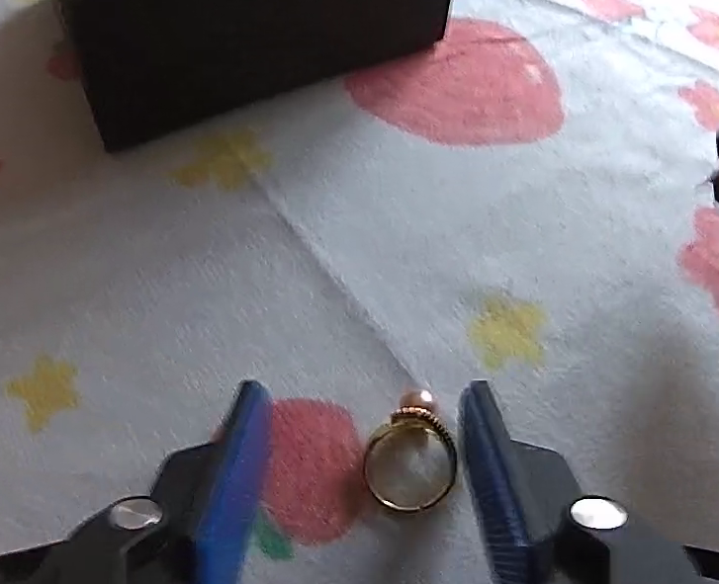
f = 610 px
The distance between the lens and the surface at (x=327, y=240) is 15.8 centimetres.
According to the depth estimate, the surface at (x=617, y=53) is 21.8 centimetres from the camera.
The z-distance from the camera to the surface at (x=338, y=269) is 15.4 centimetres.
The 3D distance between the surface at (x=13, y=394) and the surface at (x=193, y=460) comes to 6.8 centimetres.
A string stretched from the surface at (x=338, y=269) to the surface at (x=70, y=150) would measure 9.5 centimetres.
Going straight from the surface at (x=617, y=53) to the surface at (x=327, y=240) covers 15.2 centimetres.
